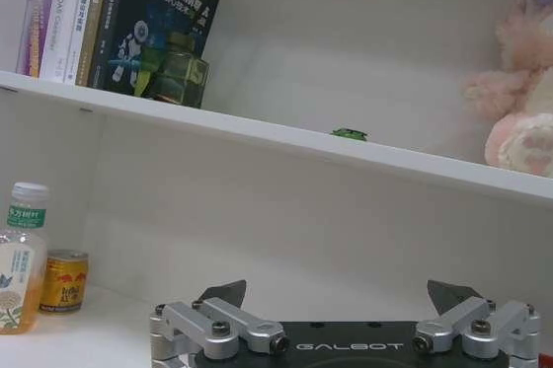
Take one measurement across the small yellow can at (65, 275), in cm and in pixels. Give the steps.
True size ≈ 9.7 cm
Opposite edges: (59, 312), (70, 249)
Apparent size = √((70 - 59)² + (312 - 249)²) = 64 px
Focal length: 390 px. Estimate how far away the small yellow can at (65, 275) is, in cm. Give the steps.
Depth = focal length × true size / apparent size = 390 × 9.7 / 64 = 59.1 cm
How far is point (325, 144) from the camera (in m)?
0.400
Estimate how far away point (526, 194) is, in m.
0.371
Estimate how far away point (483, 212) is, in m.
0.591
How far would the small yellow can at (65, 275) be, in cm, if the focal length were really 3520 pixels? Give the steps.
Depth = focal length × true size / apparent size = 3520 × 9.7 / 64 = 533.5 cm
